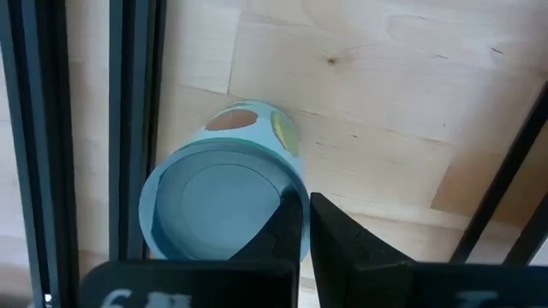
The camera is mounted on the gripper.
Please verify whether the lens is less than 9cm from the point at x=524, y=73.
No
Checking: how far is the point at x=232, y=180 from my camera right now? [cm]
From where the picture was taken, the point at x=232, y=180 is about 10.6cm away.
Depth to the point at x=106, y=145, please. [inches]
The distance from the camera to the point at x=106, y=145 is 6.9in.
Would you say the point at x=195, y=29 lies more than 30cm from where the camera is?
No
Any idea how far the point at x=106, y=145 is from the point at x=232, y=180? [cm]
The segment joining the point at x=106, y=145 and the point at x=232, y=180 has a length of 11.5cm.
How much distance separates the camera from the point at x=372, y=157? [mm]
Measured from the camera, the point at x=372, y=157 is 181mm away.
